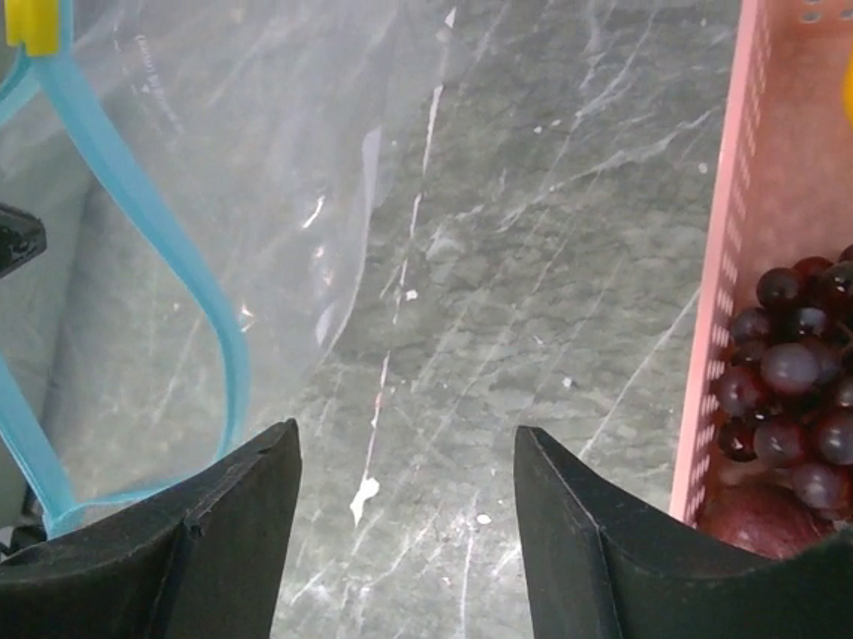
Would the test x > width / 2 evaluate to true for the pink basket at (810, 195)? Yes
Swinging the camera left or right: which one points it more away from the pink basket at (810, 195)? Left
